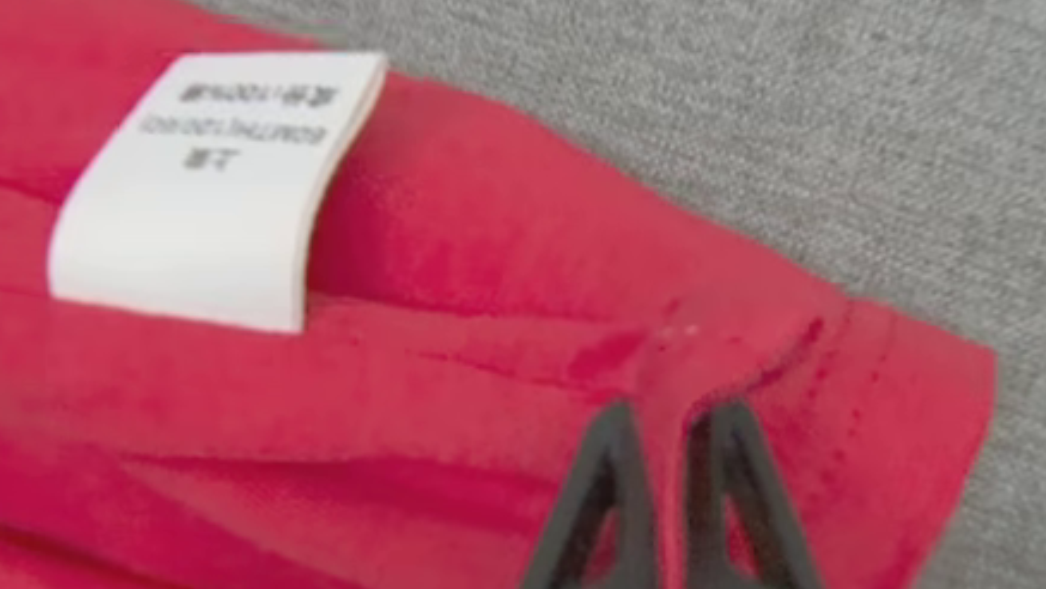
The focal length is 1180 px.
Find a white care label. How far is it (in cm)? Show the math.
Location: (214, 185)
Edges: (163, 318), (253, 52)
Apparent size = √((253 - 163)² + (318 - 52)²) = 281 px
Physical size ≈ 3.1 cm
Distance from the camera = focal length × physical size / apparent size = 1180 × 3.1 / 281 = 13.0 cm
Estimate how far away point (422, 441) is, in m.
0.125
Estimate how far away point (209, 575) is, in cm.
14.5
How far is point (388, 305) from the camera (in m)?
0.135
